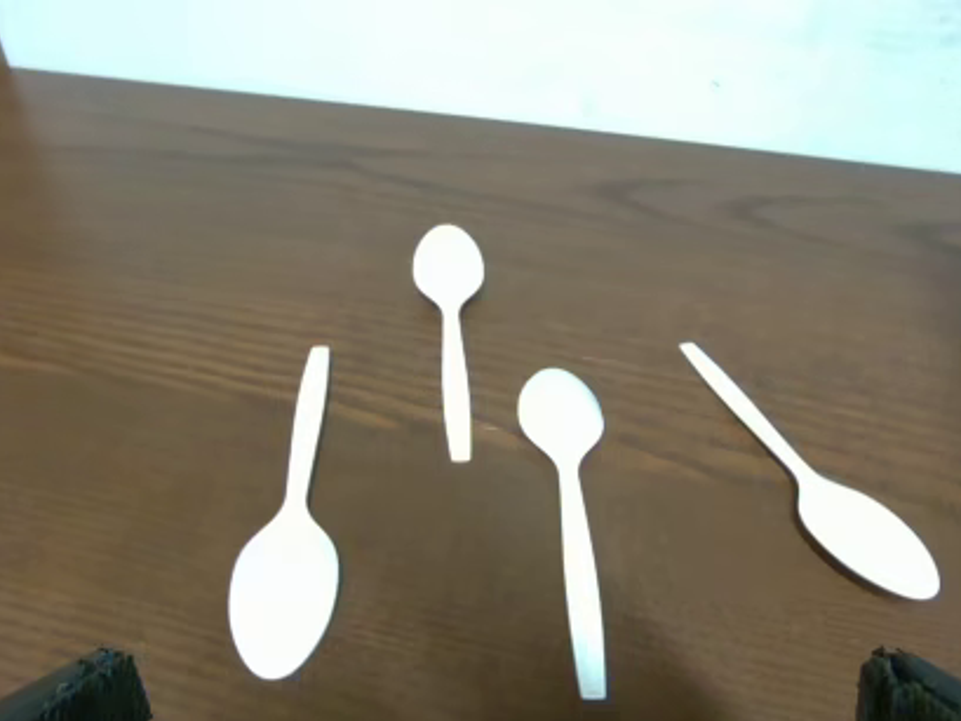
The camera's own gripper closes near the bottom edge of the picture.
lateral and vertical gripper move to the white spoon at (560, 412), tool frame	3.0 centimetres to the right, 7.4 centimetres down
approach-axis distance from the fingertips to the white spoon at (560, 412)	23.9 centimetres
